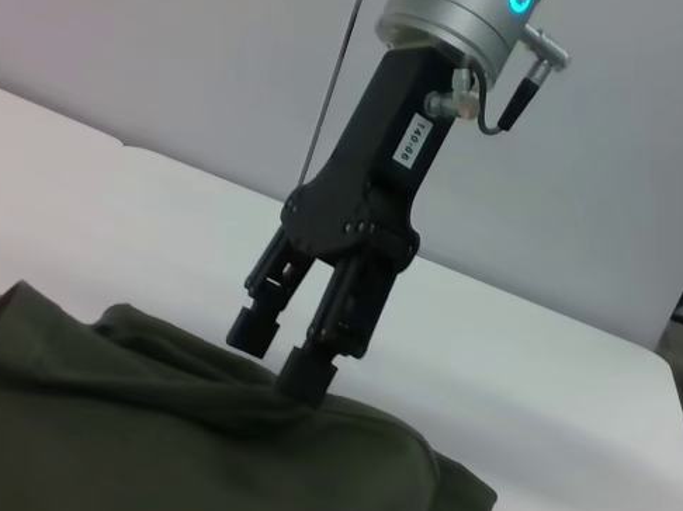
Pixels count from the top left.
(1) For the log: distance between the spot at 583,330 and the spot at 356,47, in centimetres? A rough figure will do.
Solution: 35 cm
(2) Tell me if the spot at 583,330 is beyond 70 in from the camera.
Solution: no
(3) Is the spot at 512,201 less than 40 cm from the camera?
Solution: no
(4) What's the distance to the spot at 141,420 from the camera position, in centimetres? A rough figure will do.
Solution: 43 cm
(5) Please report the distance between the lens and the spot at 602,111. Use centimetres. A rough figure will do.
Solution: 78 cm
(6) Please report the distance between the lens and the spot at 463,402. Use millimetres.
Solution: 574 mm
